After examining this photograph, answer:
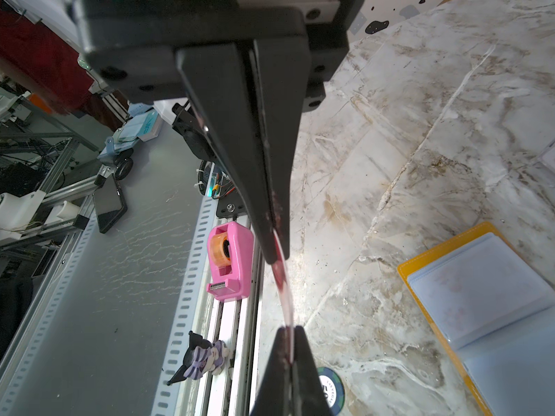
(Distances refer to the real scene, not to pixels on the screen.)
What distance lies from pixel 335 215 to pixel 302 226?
0.048 meters

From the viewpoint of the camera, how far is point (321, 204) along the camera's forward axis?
0.335m

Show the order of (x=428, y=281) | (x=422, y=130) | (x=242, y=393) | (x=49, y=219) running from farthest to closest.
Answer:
(x=49, y=219)
(x=422, y=130)
(x=242, y=393)
(x=428, y=281)

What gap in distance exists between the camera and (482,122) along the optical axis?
0.282 m

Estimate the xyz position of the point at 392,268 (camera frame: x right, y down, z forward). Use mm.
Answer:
(131, 64, 257)

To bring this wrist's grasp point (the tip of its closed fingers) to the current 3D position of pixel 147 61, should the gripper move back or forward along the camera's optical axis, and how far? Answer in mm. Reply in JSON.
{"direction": "back", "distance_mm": 17}

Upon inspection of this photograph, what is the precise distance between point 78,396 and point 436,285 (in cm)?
52.3

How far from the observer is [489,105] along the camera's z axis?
0.940 feet

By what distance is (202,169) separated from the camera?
19.14 inches

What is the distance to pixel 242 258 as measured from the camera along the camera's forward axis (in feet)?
1.067

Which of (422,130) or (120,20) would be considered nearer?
(120,20)

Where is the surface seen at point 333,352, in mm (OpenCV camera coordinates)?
(61, 145, 248)

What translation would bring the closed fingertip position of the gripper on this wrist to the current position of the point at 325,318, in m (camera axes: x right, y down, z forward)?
(0.052, 0.070, 0.171)

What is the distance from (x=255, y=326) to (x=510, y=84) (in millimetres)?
445

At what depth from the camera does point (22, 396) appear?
0.434m

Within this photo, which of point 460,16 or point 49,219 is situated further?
point 49,219

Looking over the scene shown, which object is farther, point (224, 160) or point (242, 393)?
point (242, 393)

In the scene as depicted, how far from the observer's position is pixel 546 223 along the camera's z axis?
21.2 cm

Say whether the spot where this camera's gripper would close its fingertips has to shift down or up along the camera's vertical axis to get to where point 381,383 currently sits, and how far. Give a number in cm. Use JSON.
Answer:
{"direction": "down", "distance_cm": 10.7}

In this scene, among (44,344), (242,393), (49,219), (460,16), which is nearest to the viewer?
(242,393)

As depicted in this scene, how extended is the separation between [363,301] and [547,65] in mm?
365

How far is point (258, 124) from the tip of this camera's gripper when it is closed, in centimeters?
7.9

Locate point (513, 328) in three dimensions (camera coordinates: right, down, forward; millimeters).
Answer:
(201, 96, 187)

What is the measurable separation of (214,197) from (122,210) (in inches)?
10.42

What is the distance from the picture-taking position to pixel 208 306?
342 millimetres

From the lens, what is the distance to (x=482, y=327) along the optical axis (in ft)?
0.639

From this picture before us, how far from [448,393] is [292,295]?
0.556 feet
